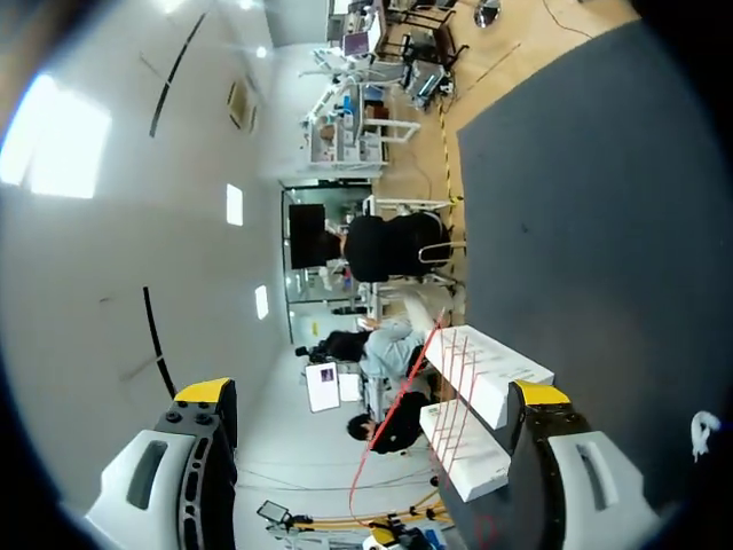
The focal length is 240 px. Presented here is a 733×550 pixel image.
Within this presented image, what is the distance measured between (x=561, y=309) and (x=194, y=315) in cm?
289.6

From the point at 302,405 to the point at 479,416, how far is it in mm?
3880

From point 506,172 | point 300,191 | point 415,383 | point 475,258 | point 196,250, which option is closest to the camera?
point 506,172

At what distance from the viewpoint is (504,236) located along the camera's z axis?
390 millimetres

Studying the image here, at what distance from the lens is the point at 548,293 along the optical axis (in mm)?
292

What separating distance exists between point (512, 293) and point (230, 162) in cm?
385.2

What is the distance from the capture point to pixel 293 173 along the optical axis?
4.355 m

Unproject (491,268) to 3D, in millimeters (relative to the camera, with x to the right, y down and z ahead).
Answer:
(237, -23, 438)

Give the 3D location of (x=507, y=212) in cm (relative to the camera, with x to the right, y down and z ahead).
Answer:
(24.3, -12.1, 37.3)

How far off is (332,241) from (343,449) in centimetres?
266.5

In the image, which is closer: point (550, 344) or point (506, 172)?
point (550, 344)

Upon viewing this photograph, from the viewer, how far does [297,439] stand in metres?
2.740

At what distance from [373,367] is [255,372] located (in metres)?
3.346

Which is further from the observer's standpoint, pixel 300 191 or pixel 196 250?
pixel 300 191

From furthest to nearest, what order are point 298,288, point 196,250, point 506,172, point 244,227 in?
point 298,288 → point 244,227 → point 196,250 → point 506,172

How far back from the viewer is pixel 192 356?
1.954 metres

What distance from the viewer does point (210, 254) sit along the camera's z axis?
2523 millimetres

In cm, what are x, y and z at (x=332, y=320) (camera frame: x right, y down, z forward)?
(-103.6, 104.0, 616.9)

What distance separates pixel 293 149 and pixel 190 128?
2.716m

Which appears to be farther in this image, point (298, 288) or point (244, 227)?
point (298, 288)

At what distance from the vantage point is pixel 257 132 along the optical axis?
374.0 centimetres

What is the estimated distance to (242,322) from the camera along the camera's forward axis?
351.0 cm

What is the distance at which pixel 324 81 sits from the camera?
372.0cm
